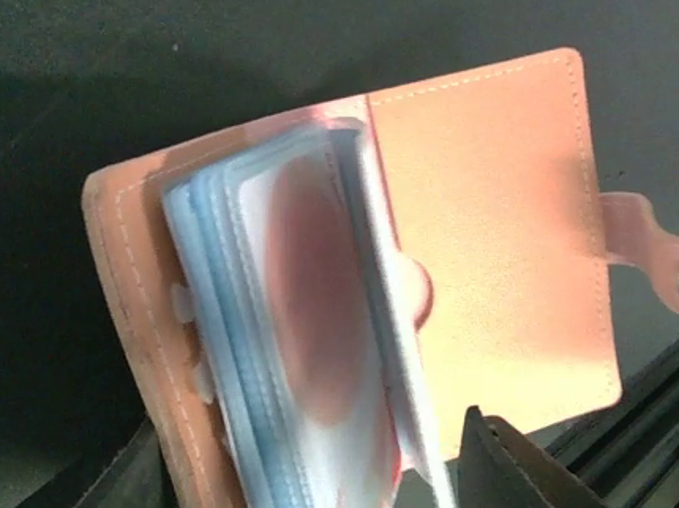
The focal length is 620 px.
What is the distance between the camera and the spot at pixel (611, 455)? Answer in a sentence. From the lens, the spot at pixel (611, 455) is about 28.9 cm away.
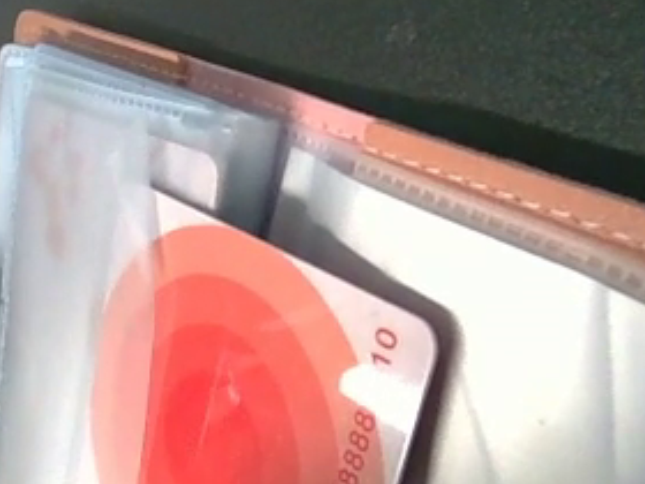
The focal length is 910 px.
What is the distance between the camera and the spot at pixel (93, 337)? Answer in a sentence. From the lens, the spot at pixel (93, 337) is about 13.0 cm away.
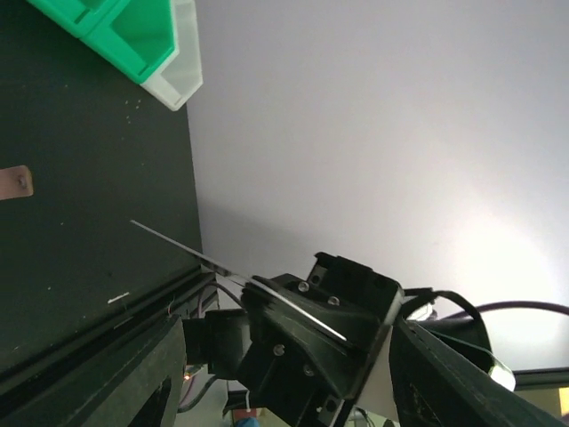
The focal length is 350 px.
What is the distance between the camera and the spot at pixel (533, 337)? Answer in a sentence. From the lens, the spot at pixel (533, 337) is about 76.7 cm away.
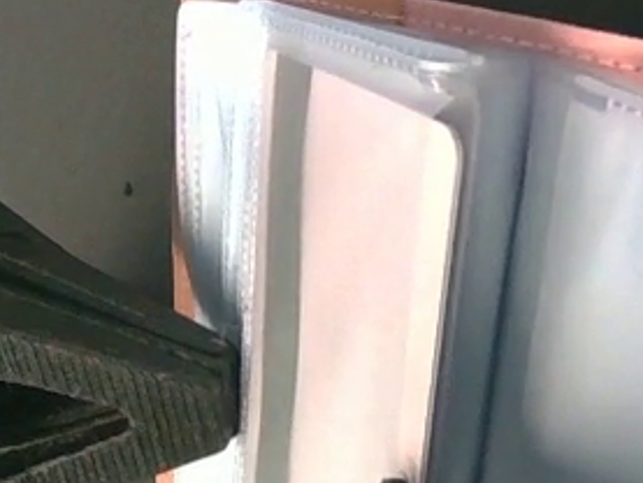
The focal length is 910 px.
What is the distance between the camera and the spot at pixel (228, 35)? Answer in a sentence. From the lens, the spot at pixel (228, 35) is about 12.8 cm away.
